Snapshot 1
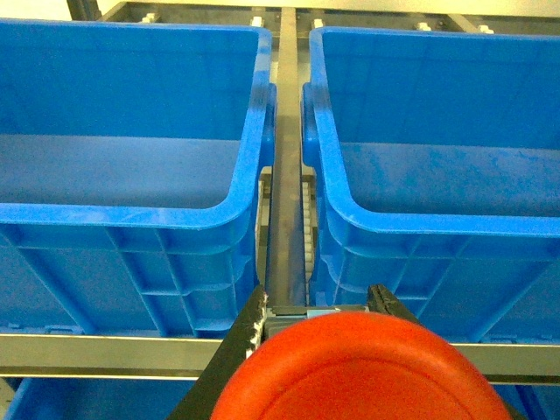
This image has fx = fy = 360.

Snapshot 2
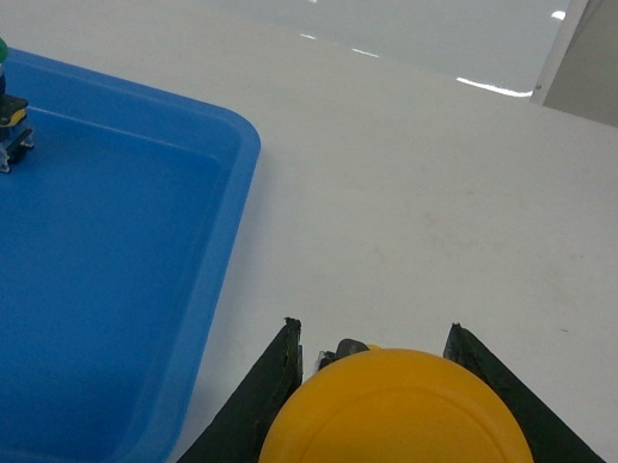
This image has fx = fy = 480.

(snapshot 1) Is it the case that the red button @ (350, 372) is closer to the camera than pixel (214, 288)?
Yes
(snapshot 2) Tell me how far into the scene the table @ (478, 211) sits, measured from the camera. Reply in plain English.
396 mm from the camera.
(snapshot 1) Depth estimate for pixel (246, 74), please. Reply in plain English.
437 mm, roughly.
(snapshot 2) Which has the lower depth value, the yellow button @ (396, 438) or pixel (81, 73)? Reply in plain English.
The closer one is the yellow button @ (396, 438).
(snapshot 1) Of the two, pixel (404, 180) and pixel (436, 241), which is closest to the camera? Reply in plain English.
It looks like pixel (436, 241) is nearer.
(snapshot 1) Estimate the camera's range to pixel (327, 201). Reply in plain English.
It's 208 mm away.
